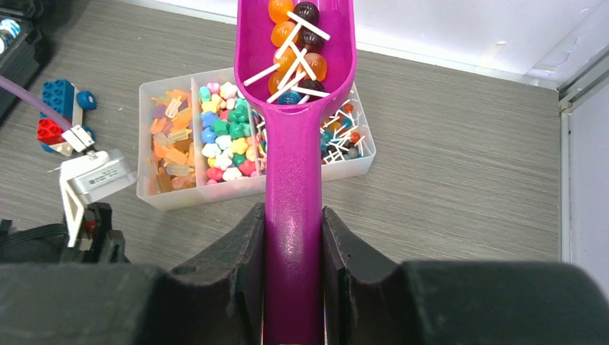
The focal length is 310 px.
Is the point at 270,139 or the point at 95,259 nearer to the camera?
the point at 270,139

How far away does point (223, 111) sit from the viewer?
1.473 feet

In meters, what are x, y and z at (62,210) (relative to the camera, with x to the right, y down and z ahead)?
(-0.324, 0.046, 0.417)

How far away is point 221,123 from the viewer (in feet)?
1.339

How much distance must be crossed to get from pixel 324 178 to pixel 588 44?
396mm

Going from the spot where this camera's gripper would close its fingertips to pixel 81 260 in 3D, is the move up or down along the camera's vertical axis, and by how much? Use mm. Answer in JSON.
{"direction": "down", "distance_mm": 45}

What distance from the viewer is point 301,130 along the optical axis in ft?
0.403

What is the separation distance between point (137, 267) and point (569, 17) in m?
0.546

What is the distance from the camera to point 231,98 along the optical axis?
1.454 ft

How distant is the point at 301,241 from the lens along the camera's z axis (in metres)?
0.111

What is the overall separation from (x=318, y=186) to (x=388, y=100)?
0.387m

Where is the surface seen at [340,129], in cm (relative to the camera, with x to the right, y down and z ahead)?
(5.4, -6.5, 42.5)

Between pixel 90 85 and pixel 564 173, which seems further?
pixel 90 85

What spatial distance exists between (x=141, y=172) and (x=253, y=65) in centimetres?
28.7

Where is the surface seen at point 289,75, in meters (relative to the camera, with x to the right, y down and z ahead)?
(-0.005, -0.050, 0.154)

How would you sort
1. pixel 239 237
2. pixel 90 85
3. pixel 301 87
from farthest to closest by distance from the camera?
1. pixel 90 85
2. pixel 301 87
3. pixel 239 237

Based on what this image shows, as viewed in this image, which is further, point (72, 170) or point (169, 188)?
point (169, 188)

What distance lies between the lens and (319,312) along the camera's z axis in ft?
0.351

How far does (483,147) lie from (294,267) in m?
0.419

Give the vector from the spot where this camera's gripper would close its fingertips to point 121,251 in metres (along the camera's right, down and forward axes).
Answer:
(-0.138, 0.041, 0.092)

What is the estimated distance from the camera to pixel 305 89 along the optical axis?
0.151 meters

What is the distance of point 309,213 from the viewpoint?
4.53 inches

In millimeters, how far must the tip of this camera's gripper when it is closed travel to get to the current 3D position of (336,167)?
245

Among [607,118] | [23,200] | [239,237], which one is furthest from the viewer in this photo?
[23,200]

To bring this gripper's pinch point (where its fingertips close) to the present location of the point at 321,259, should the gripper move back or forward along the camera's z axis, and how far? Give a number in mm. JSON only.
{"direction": "back", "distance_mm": 35}

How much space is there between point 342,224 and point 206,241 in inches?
12.47

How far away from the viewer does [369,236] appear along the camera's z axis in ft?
1.276
